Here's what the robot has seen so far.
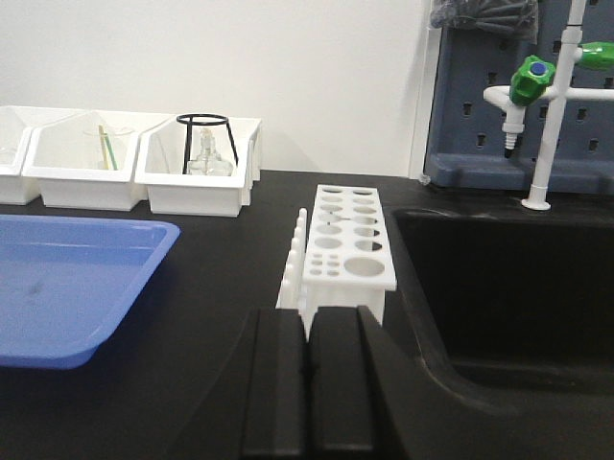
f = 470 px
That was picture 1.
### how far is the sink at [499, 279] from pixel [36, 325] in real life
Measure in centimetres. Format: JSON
{"value_cm": 65.8}

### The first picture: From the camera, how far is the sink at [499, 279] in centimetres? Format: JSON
{"value_cm": 78.2}

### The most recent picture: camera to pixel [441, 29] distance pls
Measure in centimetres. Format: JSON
{"value_cm": 84.3}

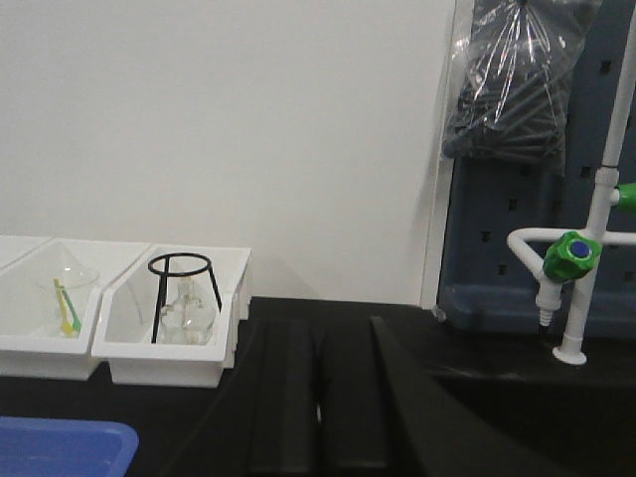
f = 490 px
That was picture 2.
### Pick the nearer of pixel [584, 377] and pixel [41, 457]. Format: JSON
{"value": "pixel [41, 457]"}

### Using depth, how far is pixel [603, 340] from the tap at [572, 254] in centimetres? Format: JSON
{"value_cm": 38.2}

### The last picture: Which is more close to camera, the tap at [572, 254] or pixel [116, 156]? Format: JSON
{"value": "tap at [572, 254]"}

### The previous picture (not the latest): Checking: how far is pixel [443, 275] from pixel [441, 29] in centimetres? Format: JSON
{"value_cm": 43.3}

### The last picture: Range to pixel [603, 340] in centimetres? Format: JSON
{"value_cm": 76.1}

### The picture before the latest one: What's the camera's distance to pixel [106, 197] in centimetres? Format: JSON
{"value_cm": 70.4}

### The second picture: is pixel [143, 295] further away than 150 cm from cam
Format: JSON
{"value": false}

